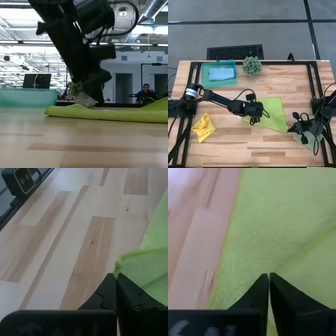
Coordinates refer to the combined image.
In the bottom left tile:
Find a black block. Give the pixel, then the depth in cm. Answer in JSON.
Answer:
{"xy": [22, 180], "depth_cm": 29.1}

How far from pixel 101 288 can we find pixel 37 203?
0.872 feet

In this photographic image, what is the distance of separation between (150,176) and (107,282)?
32.4 centimetres

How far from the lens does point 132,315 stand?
0.204ft

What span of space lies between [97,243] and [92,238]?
1.1cm

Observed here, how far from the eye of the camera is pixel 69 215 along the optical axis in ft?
0.862

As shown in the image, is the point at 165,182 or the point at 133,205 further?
the point at 165,182

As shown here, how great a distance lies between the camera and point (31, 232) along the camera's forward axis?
247 mm

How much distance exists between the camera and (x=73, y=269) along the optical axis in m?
0.191

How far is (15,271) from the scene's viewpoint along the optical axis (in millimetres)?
202

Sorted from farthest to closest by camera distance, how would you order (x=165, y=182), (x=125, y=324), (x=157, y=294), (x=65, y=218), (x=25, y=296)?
(x=165, y=182) → (x=65, y=218) → (x=25, y=296) → (x=157, y=294) → (x=125, y=324)

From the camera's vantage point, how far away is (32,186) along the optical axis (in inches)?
12.56

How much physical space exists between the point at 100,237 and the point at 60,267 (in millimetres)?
73

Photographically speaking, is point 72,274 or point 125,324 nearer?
point 125,324

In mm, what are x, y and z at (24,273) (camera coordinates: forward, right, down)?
(197, -74, 27)

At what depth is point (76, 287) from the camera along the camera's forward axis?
175 millimetres

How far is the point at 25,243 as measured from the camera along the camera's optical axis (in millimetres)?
232

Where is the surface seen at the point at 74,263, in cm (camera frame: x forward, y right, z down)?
(19.7, -1.2, 1.5)
